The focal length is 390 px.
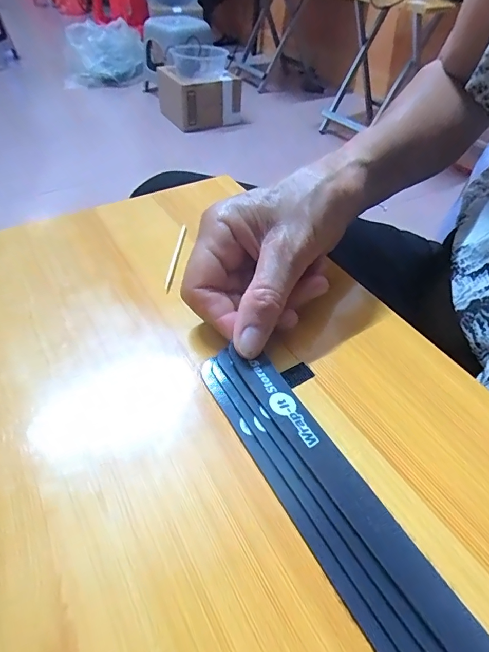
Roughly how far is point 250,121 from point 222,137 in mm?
171

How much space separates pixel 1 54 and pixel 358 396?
2.496 meters

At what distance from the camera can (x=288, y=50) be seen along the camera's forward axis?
208.7cm

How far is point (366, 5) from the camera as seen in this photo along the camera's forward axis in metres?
1.504

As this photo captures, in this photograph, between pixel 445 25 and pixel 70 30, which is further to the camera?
pixel 70 30

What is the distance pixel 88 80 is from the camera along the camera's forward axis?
1.966m

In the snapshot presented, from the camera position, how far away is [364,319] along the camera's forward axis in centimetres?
23.7

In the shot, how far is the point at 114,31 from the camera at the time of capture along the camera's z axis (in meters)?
1.994

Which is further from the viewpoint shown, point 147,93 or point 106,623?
point 147,93

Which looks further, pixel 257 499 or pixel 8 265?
pixel 8 265

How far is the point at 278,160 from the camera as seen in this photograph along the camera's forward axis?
84.44 inches

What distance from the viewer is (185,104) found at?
1.549 metres

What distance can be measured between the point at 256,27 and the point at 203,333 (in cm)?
247.8

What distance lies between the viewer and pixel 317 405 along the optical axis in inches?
7.70

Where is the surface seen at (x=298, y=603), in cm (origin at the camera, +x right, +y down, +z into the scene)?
(1.9, 9.9, 14.0)

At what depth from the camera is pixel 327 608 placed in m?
0.139

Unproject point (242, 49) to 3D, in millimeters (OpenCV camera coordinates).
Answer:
(-12, -1486, 2109)

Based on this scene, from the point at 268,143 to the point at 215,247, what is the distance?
2.048 metres

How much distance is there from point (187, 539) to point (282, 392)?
7.5 cm

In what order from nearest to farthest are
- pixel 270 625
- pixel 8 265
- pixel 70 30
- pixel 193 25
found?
1. pixel 270 625
2. pixel 8 265
3. pixel 193 25
4. pixel 70 30

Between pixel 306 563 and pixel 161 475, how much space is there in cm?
6.7

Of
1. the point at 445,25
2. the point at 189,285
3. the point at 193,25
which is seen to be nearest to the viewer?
the point at 189,285

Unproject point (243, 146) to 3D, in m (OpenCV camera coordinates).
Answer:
(-0.006, -0.887, 1.936)
